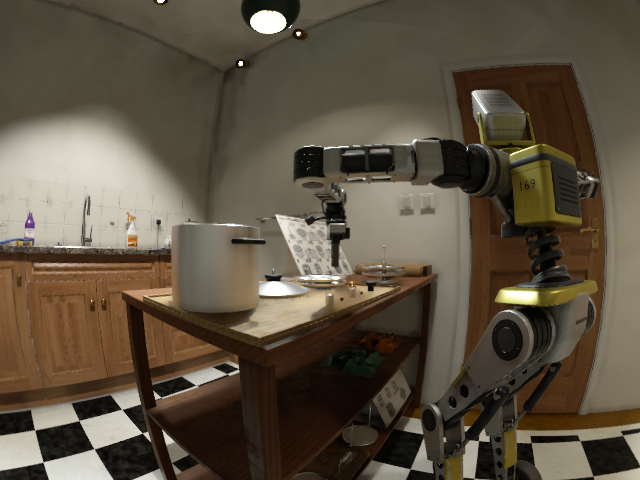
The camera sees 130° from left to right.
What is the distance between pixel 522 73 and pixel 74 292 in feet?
9.082

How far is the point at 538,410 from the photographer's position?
101.9 cm

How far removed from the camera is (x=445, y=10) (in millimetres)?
1342

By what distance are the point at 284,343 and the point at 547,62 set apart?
1.915 meters

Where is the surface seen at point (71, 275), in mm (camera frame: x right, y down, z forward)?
(-1311, 187, 1066)

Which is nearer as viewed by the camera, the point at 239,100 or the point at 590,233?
the point at 590,233

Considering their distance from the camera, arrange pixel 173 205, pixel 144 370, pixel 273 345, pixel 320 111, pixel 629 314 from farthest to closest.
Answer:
pixel 173 205 > pixel 320 111 > pixel 629 314 > pixel 144 370 > pixel 273 345

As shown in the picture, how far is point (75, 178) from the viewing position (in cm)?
145.1

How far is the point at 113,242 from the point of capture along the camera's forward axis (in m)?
1.733

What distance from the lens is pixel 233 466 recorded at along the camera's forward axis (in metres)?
0.458

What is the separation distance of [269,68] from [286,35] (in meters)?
0.361

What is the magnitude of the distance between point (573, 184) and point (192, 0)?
2.578 metres

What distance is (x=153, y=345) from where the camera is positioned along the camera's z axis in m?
1.472

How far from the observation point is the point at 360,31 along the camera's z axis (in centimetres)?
170.2

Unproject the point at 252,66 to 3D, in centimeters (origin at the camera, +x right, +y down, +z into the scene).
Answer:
(-65.8, -169.2, 232.8)

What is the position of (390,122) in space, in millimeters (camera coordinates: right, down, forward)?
(433, -721, 1586)

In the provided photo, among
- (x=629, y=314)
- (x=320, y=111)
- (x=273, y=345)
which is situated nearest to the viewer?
(x=273, y=345)

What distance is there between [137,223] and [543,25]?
10.627 ft

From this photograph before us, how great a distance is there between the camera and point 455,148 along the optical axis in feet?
1.676

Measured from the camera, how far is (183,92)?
2.195m

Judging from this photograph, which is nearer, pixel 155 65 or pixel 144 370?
pixel 144 370

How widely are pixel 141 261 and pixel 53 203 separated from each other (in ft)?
2.863

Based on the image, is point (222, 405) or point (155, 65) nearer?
point (222, 405)
